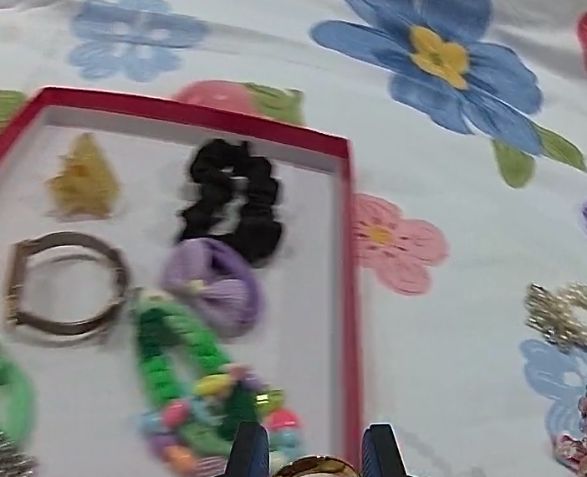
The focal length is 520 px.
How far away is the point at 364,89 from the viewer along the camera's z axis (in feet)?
1.361

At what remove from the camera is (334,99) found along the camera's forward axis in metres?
0.395

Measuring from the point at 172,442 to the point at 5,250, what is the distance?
5.39 inches

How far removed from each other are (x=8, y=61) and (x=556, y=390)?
0.442 m

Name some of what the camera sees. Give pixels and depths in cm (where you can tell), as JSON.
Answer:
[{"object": "small yellow clip", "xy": [83, 186], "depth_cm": 26.3}, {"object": "flat red tray", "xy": [350, 278], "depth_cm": 25.1}, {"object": "purple bow", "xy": [212, 286], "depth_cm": 23.5}, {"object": "silver bow", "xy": [572, 315], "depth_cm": 31.6}, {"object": "thin brown bangle", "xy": [66, 286]}, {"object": "black scrunchie", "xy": [231, 198], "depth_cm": 28.6}]

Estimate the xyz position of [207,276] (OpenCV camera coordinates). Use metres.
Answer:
(-0.041, 0.018, 0.244)

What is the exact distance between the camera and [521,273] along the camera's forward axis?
33.8cm

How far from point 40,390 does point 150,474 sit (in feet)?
0.199

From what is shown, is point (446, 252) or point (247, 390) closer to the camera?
point (247, 390)

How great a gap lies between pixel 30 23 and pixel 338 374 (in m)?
0.362

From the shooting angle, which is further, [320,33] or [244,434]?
[320,33]

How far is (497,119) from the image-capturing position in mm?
488

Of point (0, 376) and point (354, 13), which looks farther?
point (354, 13)

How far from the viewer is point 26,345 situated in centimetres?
20.6

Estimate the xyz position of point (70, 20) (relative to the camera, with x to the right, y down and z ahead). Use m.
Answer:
(-0.183, -0.185, 0.373)

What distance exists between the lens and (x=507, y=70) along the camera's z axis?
0.551 m

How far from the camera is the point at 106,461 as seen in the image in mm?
181

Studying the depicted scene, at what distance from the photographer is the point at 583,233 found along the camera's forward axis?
0.421 metres
